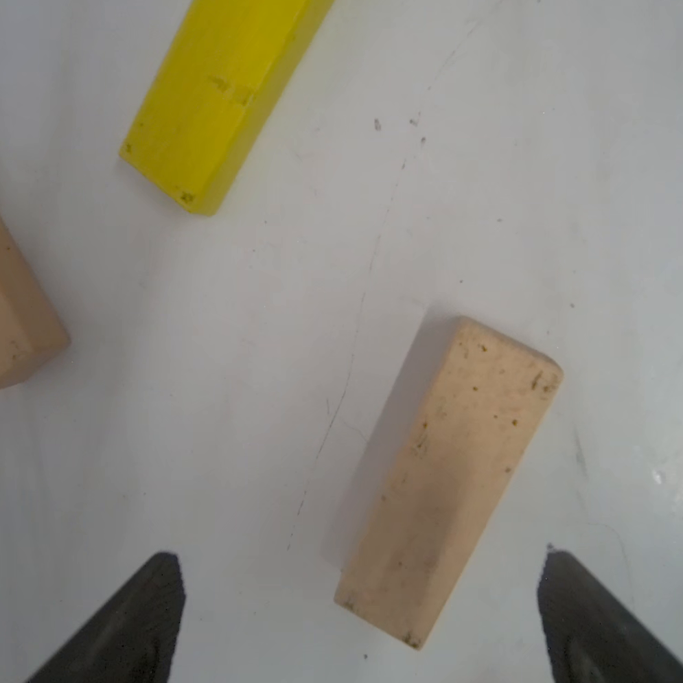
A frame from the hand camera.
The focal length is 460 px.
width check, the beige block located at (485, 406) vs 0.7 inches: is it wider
yes
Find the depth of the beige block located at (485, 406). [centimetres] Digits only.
12.3
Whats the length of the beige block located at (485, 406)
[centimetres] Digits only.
8.9
